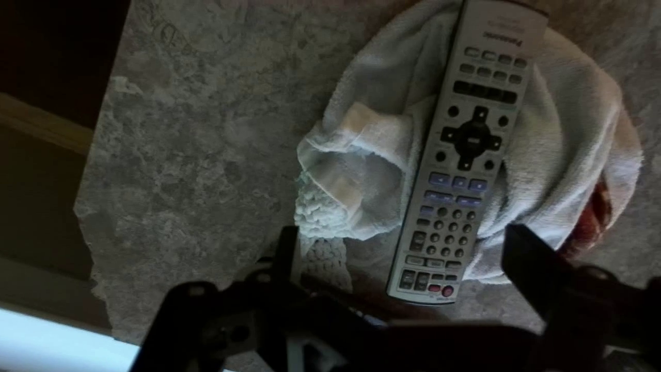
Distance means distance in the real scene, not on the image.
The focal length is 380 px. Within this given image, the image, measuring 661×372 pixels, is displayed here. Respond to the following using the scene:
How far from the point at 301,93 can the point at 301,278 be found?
0.459ft

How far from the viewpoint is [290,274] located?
0.409 ft

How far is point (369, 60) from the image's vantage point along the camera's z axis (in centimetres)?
23.8

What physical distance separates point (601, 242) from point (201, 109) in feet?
1.16

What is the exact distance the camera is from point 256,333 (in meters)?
0.12

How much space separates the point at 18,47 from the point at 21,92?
0.09 metres

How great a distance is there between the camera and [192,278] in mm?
316

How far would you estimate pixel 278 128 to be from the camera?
0.880 feet

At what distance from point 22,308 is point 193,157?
296 millimetres

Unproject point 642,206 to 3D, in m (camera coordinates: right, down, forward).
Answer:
(0.266, 0.015, 0.326)

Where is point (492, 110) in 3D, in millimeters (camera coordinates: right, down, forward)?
(94, -46, 223)

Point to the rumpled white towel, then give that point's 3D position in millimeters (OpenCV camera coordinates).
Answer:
(554, 123), at (137, -40, 235)

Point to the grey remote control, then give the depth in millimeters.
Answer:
(460, 171), 232 millimeters

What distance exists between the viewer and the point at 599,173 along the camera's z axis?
0.24m

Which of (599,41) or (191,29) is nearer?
(191,29)

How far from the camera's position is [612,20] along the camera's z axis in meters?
0.26

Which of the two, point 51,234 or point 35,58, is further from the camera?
point 35,58

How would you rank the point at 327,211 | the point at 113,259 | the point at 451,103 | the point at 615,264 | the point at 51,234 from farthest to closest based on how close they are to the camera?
1. the point at 51,234
2. the point at 615,264
3. the point at 113,259
4. the point at 327,211
5. the point at 451,103

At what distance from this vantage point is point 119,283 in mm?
312
